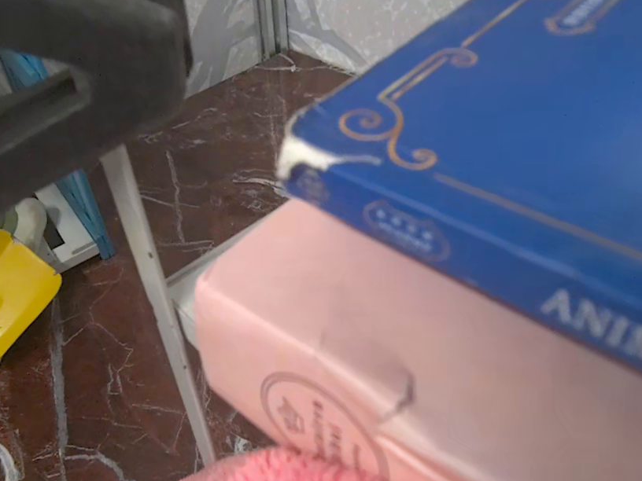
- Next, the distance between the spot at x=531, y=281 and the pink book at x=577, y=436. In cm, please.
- About 1.9 cm
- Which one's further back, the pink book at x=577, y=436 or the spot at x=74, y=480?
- The spot at x=74, y=480
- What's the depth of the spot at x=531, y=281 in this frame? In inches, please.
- About 2.9 in
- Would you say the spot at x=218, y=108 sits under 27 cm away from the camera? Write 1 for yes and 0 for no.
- 0
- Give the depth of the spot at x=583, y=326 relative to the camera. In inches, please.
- About 2.8 in
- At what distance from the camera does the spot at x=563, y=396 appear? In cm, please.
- About 7.3 cm
